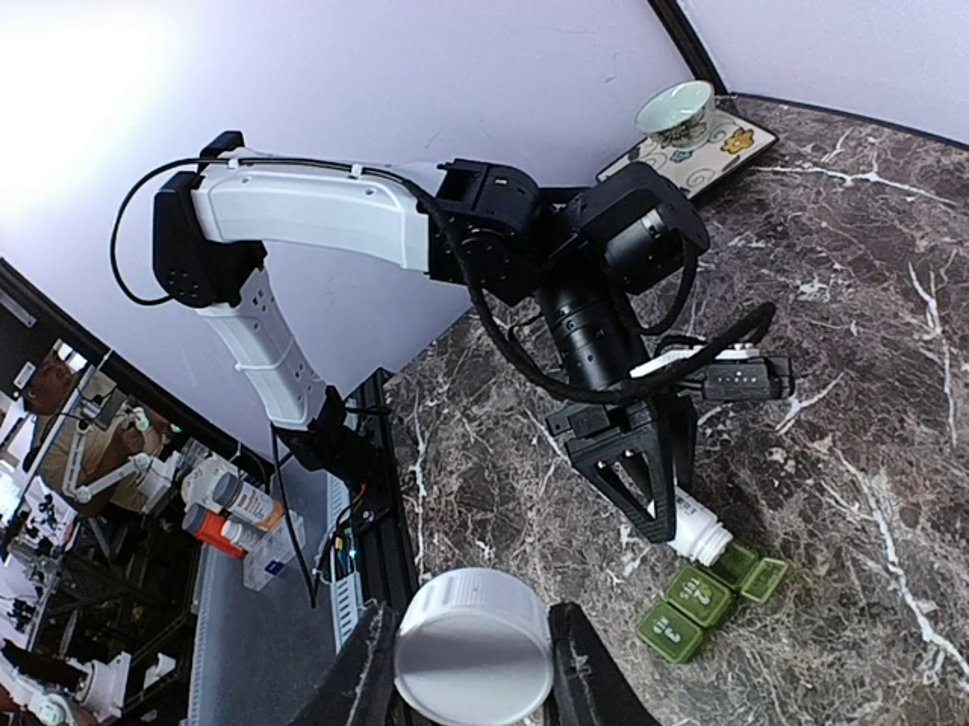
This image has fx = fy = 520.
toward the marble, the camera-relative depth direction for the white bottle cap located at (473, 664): farther
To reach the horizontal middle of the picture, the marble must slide left.
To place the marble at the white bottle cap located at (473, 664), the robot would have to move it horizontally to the left in the image.
